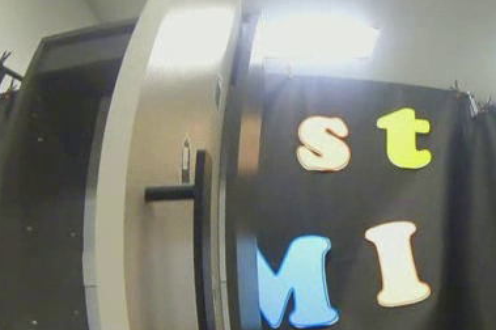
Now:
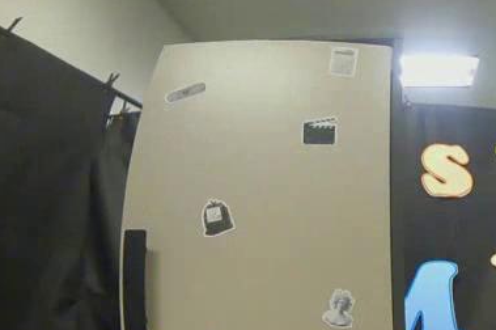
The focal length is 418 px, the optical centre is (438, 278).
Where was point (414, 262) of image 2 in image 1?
[285, 237]
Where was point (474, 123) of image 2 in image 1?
[356, 96]
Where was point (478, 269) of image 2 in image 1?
[351, 244]
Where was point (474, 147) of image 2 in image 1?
[354, 120]
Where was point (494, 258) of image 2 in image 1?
[367, 233]
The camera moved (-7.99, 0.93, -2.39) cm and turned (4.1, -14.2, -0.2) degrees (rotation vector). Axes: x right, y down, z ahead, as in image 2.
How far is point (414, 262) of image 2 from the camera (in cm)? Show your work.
Match in image 1: (285, 237)
Lens distortion: too large to triangulate
Depth by eye ≈ 131.4 cm
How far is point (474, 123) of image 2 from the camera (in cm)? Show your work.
Match in image 1: (356, 96)
Lens distortion: too large to triangulate
Depth by eye ≈ 152.4 cm
